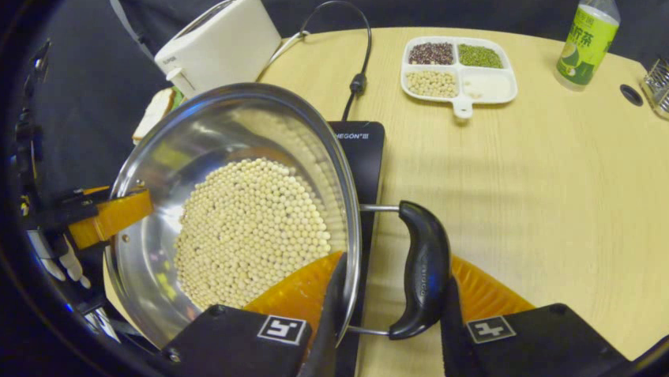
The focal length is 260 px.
point column 357, row 239 depth estimate: 5 inches
closest to lens, point column 240, row 169 or point column 235, row 67: point column 240, row 169
measured distance point column 553, row 121 to point column 393, row 93: 8 inches
nearest to cam (point column 393, row 93|point column 582, row 271): point column 582, row 271
depth of point column 554, row 21: 11 inches
lens-to-point column 553, row 121 distance: 8 inches
